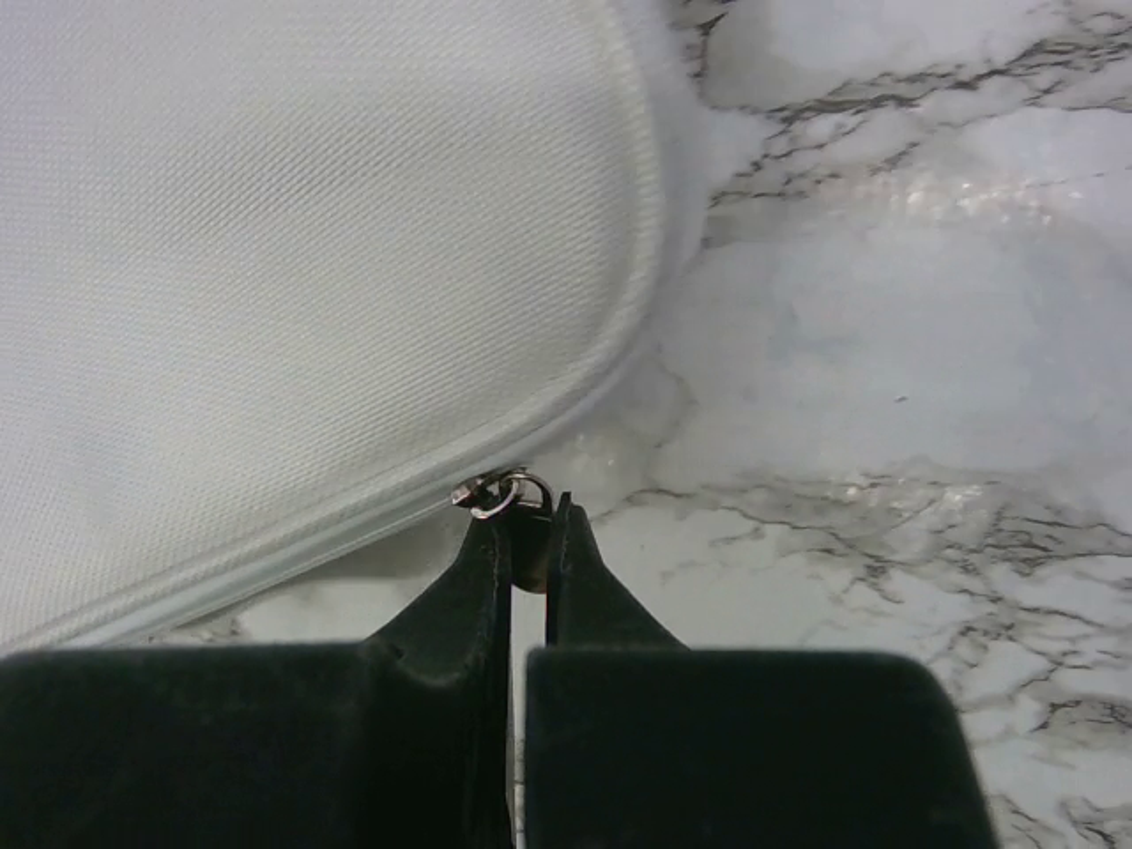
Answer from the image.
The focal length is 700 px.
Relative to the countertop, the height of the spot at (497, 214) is 0.091m.
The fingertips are 0.058m off the countertop.
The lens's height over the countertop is 0.191m.
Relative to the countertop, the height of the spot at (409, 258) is 0.093m.
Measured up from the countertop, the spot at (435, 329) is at 0.093m.
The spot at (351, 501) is 0.094m above the countertop.
